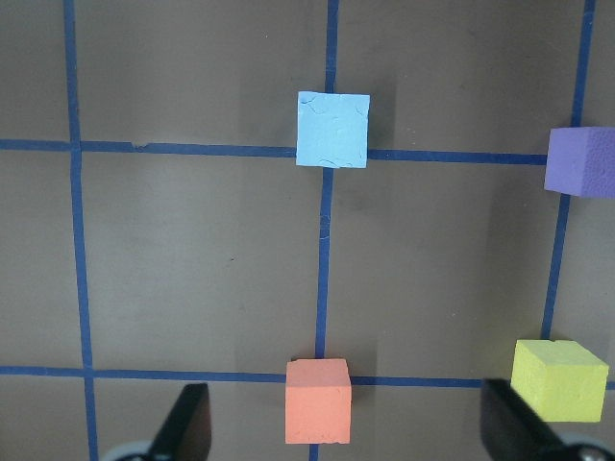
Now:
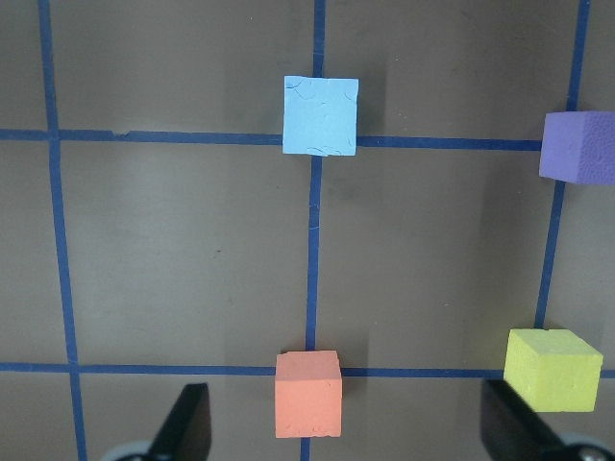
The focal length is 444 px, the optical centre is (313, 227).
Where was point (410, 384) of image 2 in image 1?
[418, 393]
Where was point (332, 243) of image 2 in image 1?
[342, 253]
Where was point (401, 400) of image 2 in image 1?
[408, 409]
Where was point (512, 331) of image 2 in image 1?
[519, 342]
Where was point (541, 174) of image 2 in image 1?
[546, 187]
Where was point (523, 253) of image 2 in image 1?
[529, 264]
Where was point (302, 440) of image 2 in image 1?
[311, 446]
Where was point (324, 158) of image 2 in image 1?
[335, 171]
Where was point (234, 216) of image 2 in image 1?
[248, 226]
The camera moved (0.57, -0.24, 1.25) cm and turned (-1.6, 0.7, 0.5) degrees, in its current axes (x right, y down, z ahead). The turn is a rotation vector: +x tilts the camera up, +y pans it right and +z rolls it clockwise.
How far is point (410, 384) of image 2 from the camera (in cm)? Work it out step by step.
In image 1: (418, 393)
Lens distortion: small
Corrected for the turn = (418, 393) rotated by (1.6, -0.7, -0.5) degrees = (413, 378)
Parallax in y = 378 − 384 = -6 px, too small to triangulate
Estimated depth ≈ 47.6 cm
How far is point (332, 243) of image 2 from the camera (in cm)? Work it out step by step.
In image 1: (342, 253)
Lens distortion: small
Corrected for the turn = (342, 253) rotated by (1.6, -0.7, -0.5) degrees = (337, 240)
Parallax in x = 337 − 332 = 5 px, too small to triangulate
Estimated depth ≈ 44.0 cm
